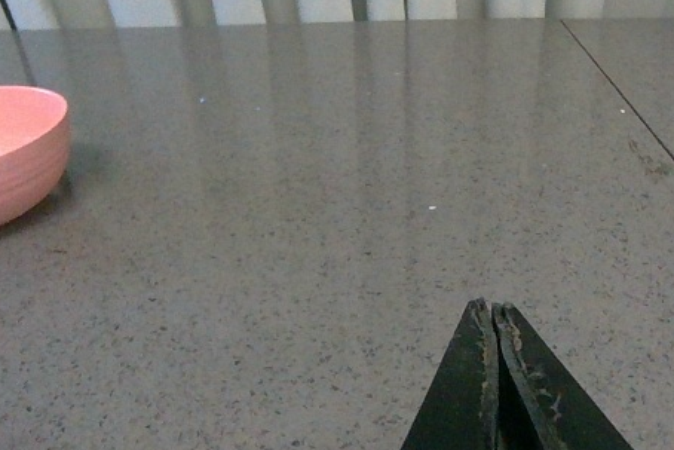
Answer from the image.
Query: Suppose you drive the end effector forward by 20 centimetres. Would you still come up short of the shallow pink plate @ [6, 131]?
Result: yes
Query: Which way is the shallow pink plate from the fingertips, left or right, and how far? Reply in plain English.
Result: It comes to 29.0 centimetres to the left.
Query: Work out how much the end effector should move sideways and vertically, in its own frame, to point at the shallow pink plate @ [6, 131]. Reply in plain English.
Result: Go 29.0 centimetres to the left and 9.9 centimetres down.
